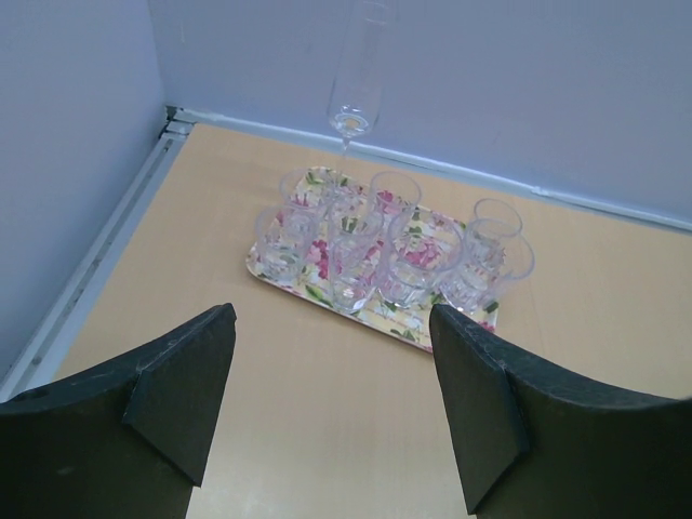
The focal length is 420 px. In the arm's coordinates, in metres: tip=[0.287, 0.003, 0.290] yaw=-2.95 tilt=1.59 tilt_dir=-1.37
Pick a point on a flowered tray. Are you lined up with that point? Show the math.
Flowered tray: at (407, 324)
Spot straight below the gripper: (280, 493)
Gap right in the picture: about 0.125 m
Gap up in the picture: about 0.177 m
Picture right, in the arm's axes = (cos(yaw), sin(yaw)) = (cos(-2.95), sin(-2.95)) = (-0.982, -0.190)
Picture up, in the arm's axes = (-sin(yaw), cos(yaw)) = (0.190, -0.982)
Move = gap right * picture right + gap up * picture up = 0.125 * (-0.982, -0.190) + 0.177 * (0.190, -0.982) = (-0.089, -0.198) m
Target = tip + move = (0.287, 0.003) + (-0.089, -0.198) = (0.198, -0.195) m
Length of the move = sqrt((-0.089)^2 + (-0.198)^2) = 0.217 m
Lined up (within 0.02 m)? 0.217 >= 0.02, so no
